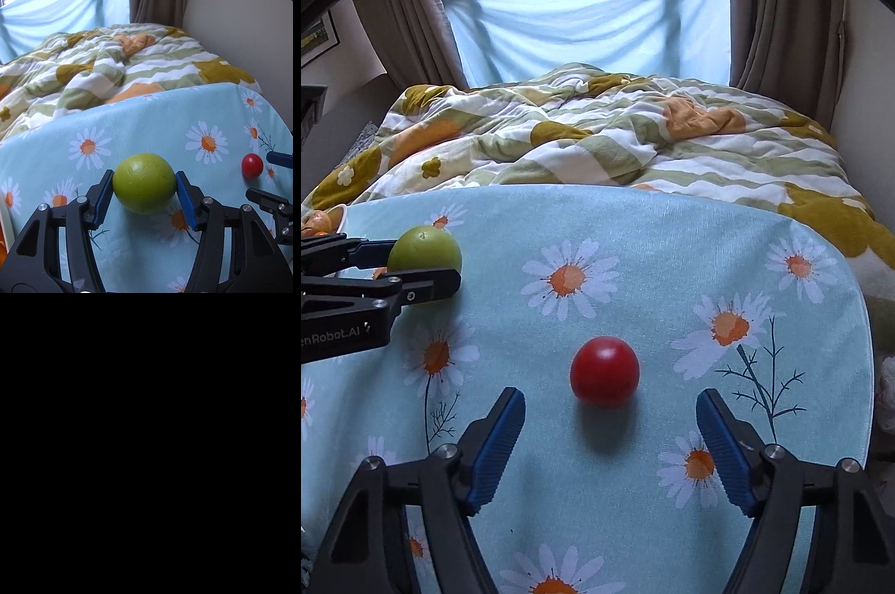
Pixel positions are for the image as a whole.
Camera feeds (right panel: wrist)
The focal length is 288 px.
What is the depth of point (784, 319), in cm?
14.5
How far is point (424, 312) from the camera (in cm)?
17.5
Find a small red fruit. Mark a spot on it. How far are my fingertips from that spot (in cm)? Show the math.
Where the fingertips would meet: pixel (610, 398), depth ~ 12.9 cm
Small red fruit: pixel (605, 372), depth ~ 11.9 cm
Ahead = object depth - fingertip depth = 11.9 - 12.9 = -1.0 cm
Right of the fingertips ~ -0.3 cm
Down from the fingertips ~ -1.4 cm
Distance = sqrt(ahead**2 + right**2 + down**2) = sqrt((-1.0)**2 + (-0.3)**2 + (-1.4)**2) = 1.7 cm
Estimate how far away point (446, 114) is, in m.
0.601
